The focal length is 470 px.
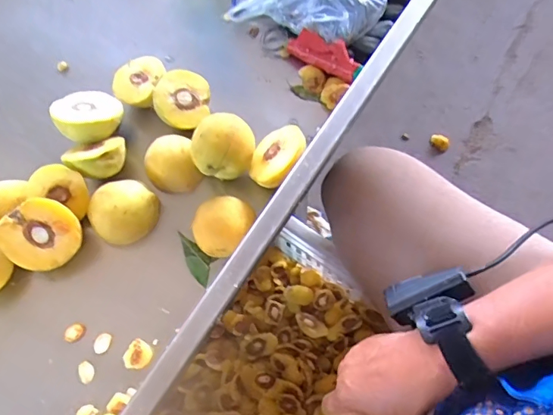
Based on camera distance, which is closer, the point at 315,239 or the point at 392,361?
the point at 392,361

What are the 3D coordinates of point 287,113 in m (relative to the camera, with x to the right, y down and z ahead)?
(0.012, -0.106, 0.528)

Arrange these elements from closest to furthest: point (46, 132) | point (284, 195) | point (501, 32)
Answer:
point (284, 195)
point (46, 132)
point (501, 32)

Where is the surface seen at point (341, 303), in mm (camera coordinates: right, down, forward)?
(89, 131, 640)

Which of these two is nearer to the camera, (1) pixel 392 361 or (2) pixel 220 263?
(1) pixel 392 361

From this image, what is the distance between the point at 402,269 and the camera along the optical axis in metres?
0.45

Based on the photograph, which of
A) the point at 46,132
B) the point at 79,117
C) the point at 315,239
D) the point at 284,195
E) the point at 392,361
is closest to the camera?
the point at 392,361

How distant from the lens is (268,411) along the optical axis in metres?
0.59

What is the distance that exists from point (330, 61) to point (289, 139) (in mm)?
122

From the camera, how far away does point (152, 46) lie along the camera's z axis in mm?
572

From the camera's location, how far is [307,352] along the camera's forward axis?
0.61 metres

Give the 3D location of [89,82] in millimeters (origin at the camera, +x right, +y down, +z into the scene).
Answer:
(-225, -151, 561)

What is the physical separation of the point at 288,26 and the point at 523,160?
2.092 feet

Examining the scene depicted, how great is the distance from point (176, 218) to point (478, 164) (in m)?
0.70

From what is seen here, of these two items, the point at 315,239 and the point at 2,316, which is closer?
the point at 2,316

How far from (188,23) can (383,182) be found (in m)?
0.32

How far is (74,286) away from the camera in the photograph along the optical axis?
447mm

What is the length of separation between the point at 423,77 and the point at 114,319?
0.83 metres

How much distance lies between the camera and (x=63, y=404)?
0.41 metres

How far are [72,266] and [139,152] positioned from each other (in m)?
0.15

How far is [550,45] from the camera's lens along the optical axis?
107.4cm

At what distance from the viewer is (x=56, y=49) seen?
0.58 metres

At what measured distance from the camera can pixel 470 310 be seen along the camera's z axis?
1.124ft
